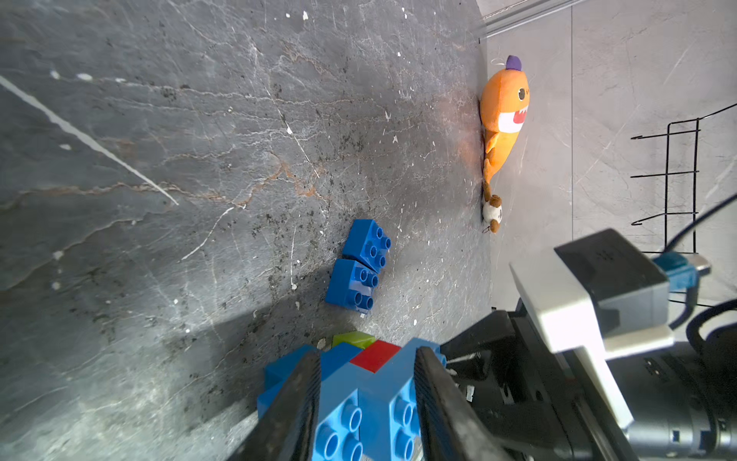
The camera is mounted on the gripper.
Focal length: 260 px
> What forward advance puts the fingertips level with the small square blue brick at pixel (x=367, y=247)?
105 millimeters
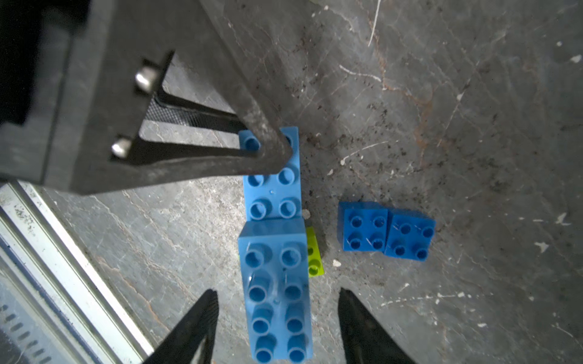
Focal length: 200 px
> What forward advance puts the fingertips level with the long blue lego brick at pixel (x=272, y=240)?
7 millimeters
